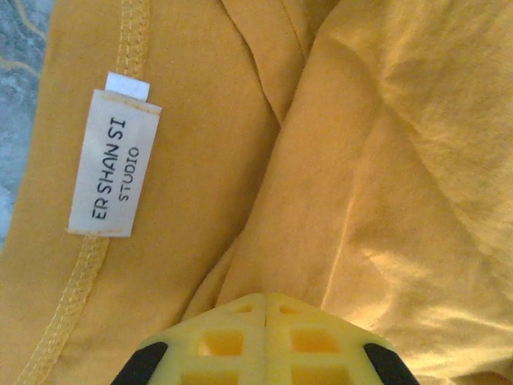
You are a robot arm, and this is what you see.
From the viewpoint of this photo, the orange cloth is 10 cm away.
Tip to tip, the white label measures about 4 cm.
In camera coordinates, the white label has a depth of 8 cm.
